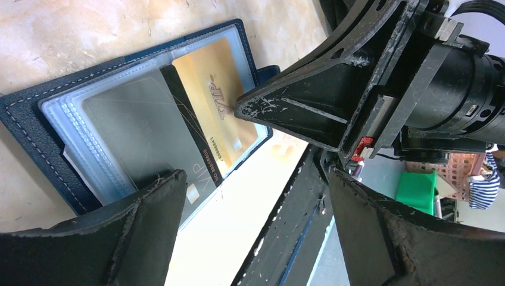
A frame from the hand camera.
The tan-gold card at x=205, y=68 lies roughly 7.9 centimetres from the fingertips.
